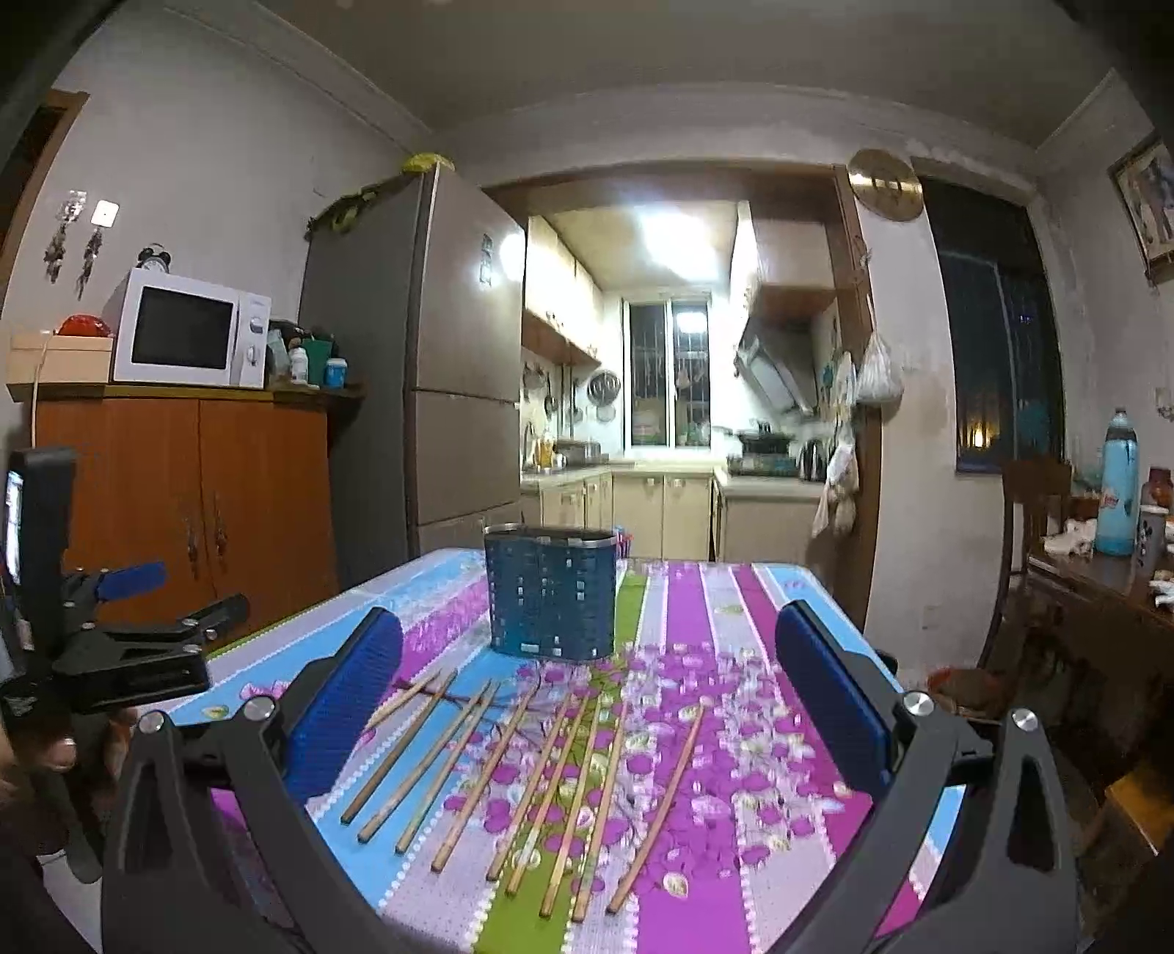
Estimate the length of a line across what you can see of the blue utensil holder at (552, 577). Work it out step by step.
Real span ≈ 13.9 cm
Opposite edges: (489, 590), (614, 596)
Span in pixels = sqrt((614 - 489)^2 + (596 - 590)^2) = 125 px
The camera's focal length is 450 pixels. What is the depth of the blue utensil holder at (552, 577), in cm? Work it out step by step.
Distance from the camera = focal length * real span / span in pixels = 450 * 13.9 / 125 = 50.0 cm
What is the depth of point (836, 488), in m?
1.502
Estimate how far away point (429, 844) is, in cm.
20.4
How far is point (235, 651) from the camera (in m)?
0.402
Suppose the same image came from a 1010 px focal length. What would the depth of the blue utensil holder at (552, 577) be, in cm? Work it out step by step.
Distance from the camera = focal length * real span / span in pixels = 1010 * 13.9 / 125 = 112.3 cm
